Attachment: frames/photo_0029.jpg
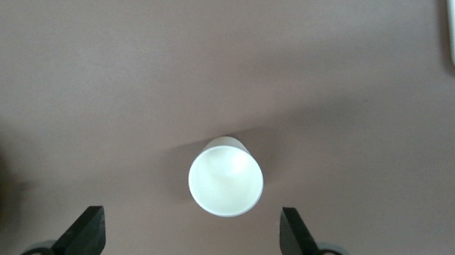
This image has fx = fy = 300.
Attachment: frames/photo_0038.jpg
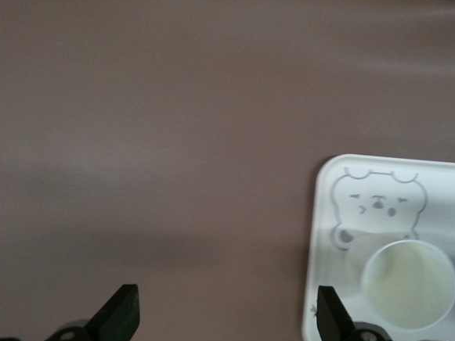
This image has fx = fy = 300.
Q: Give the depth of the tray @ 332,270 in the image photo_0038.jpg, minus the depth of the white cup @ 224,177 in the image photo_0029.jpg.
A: -2.3 inches
